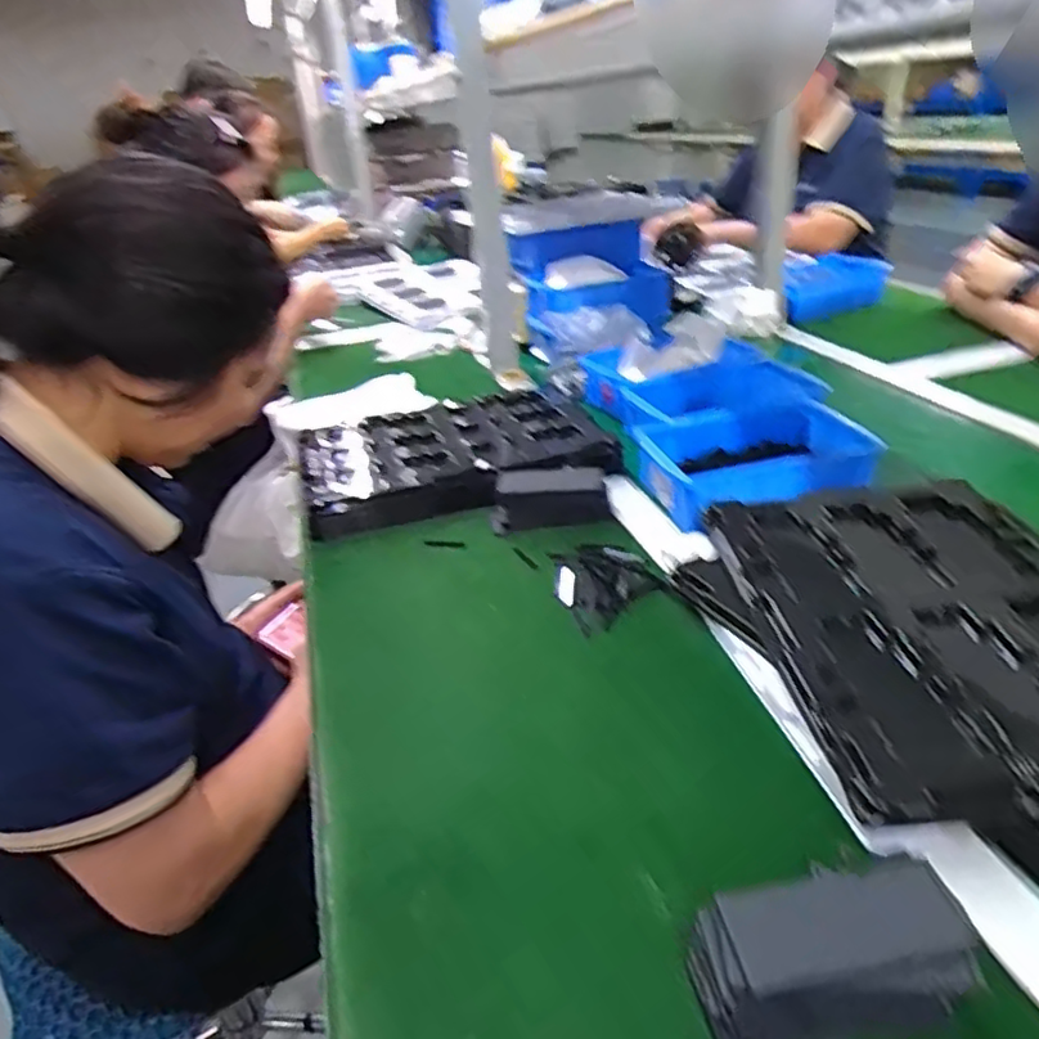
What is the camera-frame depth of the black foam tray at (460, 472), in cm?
88.3
